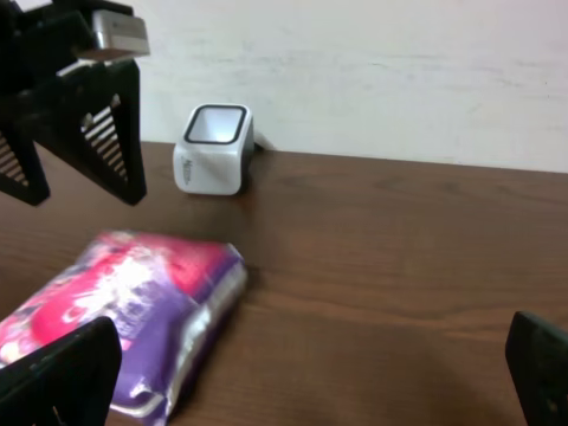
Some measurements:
Input: Distance, the surface at <504, 121> to the surface at <489, 373> in centimeters?
Output: 38.8 centimeters.
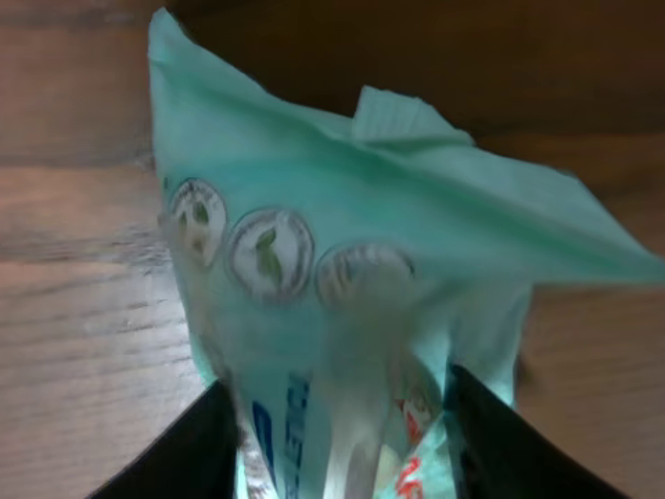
Input: Distance, the surface at <39, 24> to the surface at <342, 118> in centimeters?
Output: 5.4 centimeters.
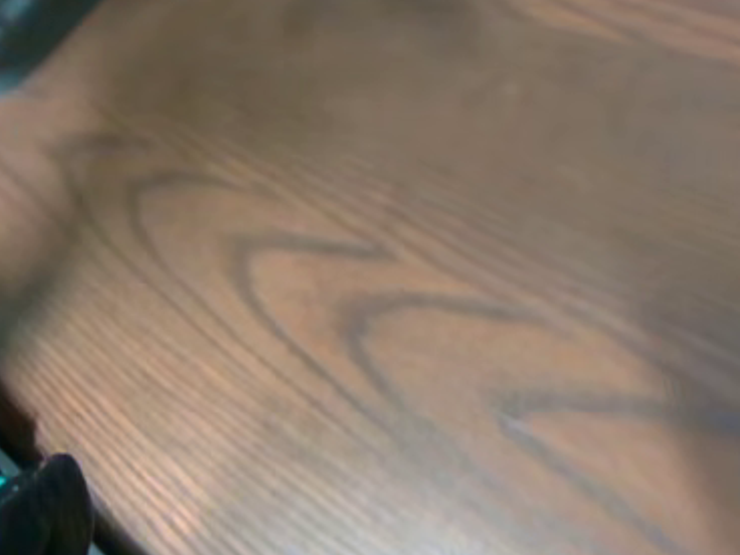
Input: Distance, the surface at <614, 77> to the surface at <553, 409> in centimeters?
Output: 19.5 centimeters.
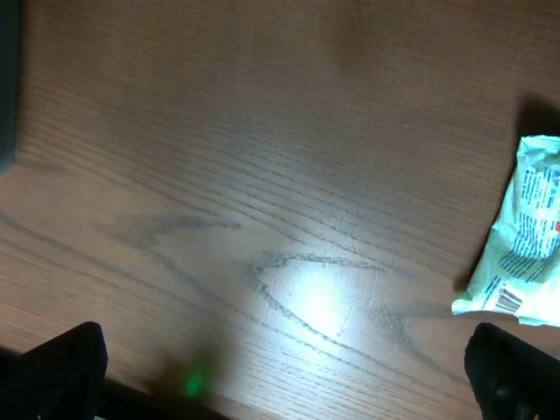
Input: Distance, the surface at <179, 211> to the surface at <288, 116> in centimeters?
Output: 11.1 centimeters.
